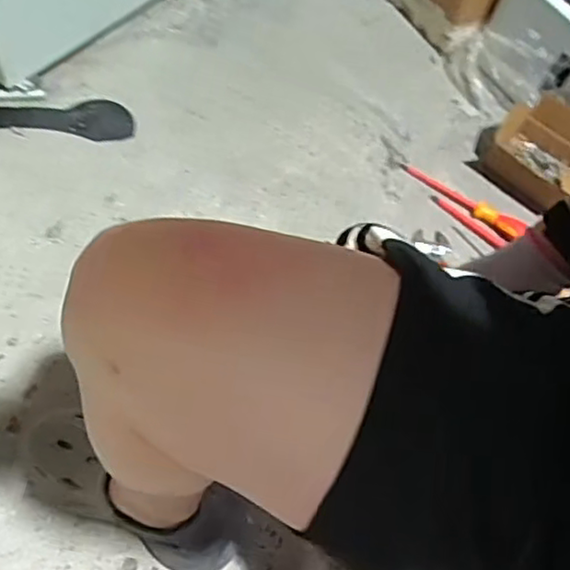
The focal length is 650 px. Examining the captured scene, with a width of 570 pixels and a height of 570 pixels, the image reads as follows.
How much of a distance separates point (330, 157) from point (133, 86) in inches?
14.03

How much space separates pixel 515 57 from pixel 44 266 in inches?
34.14

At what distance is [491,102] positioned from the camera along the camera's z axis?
1202 millimetres

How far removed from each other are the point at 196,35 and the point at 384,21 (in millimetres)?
357

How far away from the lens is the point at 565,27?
1.07 meters

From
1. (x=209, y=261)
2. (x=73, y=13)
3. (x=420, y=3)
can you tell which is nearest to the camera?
(x=209, y=261)

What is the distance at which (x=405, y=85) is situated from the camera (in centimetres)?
116.8

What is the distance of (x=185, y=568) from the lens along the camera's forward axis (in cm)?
75.3

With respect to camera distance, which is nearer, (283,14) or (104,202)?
(104,202)

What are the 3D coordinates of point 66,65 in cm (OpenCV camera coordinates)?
(-36.9, -37.1, 107.4)

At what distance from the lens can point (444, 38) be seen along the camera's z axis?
1207mm

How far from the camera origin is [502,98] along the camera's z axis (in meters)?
1.21

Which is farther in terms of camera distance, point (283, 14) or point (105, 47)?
point (283, 14)

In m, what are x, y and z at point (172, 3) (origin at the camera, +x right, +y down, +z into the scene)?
(-0.205, -0.514, 1.171)

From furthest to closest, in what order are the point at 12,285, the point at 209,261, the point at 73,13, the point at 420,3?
1. the point at 420,3
2. the point at 73,13
3. the point at 12,285
4. the point at 209,261

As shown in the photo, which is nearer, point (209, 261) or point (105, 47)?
point (209, 261)

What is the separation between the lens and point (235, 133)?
1.09 metres

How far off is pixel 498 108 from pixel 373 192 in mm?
312

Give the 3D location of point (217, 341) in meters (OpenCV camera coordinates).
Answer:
(-0.039, 0.032, 0.378)

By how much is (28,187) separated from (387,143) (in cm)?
59.7

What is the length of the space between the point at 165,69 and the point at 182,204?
26.1cm

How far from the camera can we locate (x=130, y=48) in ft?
3.69

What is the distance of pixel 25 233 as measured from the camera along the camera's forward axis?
97.8cm
